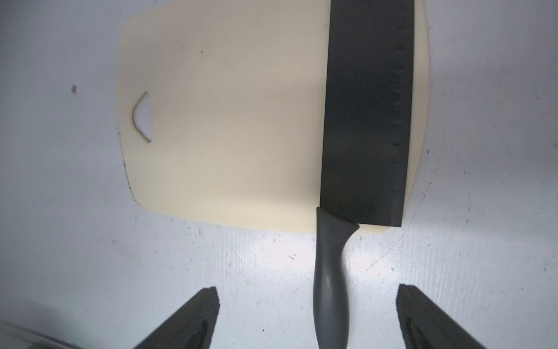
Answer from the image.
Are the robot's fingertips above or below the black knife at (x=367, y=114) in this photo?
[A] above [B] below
B
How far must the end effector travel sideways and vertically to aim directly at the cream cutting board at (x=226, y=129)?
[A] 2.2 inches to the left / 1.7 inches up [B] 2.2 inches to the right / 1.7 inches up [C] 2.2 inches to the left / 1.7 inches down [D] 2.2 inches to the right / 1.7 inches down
A
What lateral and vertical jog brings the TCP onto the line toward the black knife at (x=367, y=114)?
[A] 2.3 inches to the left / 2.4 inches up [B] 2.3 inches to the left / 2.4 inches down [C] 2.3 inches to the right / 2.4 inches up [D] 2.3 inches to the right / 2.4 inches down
C
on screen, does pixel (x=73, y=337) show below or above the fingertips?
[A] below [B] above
A
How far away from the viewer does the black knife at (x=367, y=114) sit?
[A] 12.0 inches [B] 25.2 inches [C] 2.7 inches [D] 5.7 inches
D
